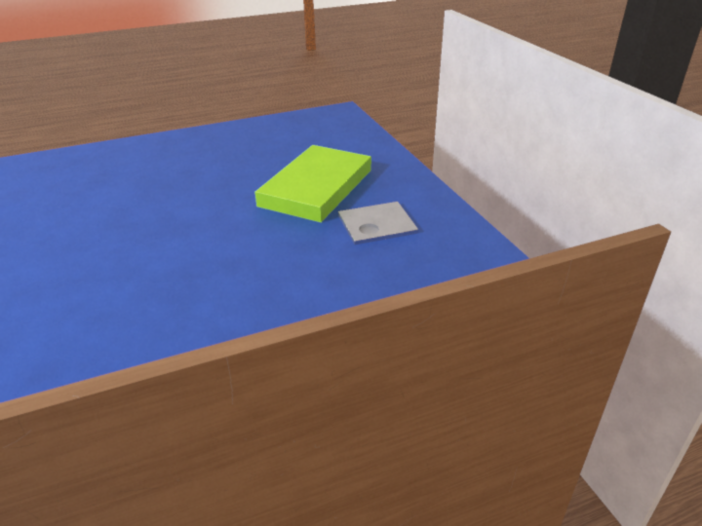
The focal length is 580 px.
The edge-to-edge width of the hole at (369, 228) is 3.5 centimetres.
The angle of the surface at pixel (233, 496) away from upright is 0 degrees.
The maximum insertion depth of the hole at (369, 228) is 0.6 centimetres.
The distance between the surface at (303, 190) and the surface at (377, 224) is 16.1 centimetres.
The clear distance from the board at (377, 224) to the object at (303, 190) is 1.7 centimetres.
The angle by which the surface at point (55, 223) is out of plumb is 90 degrees.
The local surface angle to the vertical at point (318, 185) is 90 degrees.
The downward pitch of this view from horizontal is 36 degrees.
